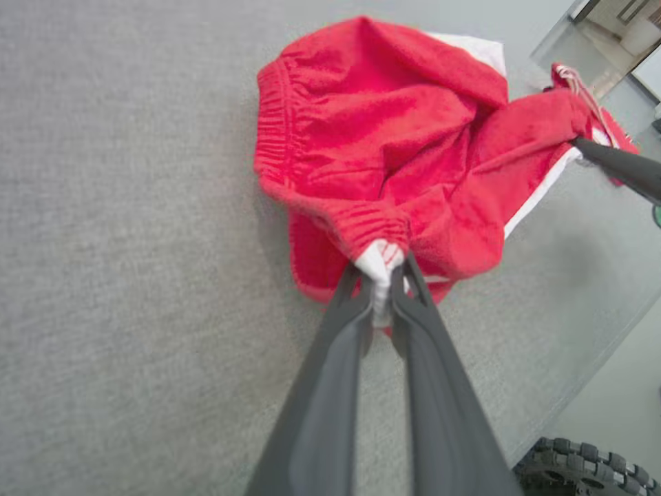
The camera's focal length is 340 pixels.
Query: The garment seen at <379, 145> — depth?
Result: Approx. 188 mm.
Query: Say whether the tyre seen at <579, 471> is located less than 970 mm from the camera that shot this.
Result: Yes.
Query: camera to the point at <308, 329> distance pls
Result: Approx. 167 mm.
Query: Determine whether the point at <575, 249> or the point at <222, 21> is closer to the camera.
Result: The point at <222, 21>.
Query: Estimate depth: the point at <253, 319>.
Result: Approx. 159 mm.
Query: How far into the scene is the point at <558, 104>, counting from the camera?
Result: Approx. 227 mm.
